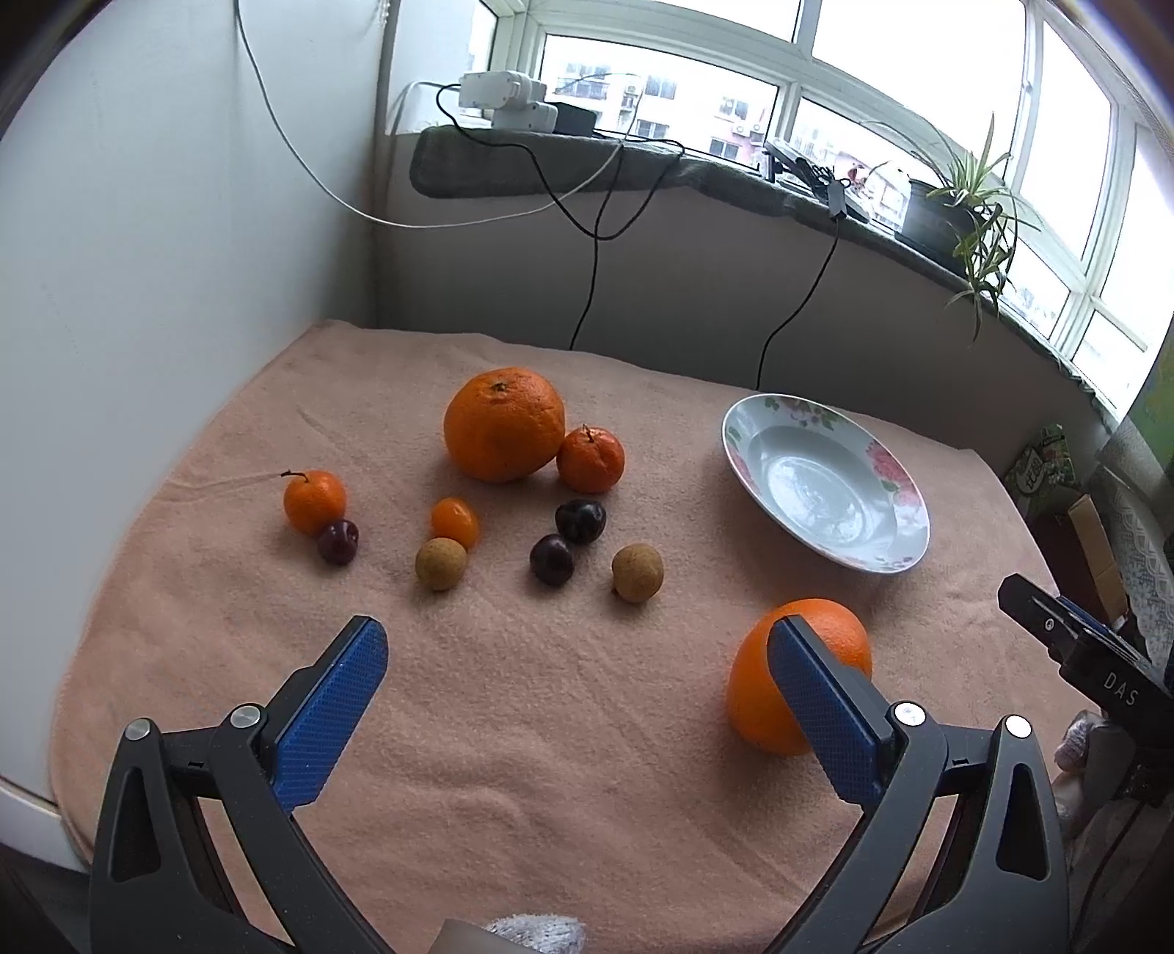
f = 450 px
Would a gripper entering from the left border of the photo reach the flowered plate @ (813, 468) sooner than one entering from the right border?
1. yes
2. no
2
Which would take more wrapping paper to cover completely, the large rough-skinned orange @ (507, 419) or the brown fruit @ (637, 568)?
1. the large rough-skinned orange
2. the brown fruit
1
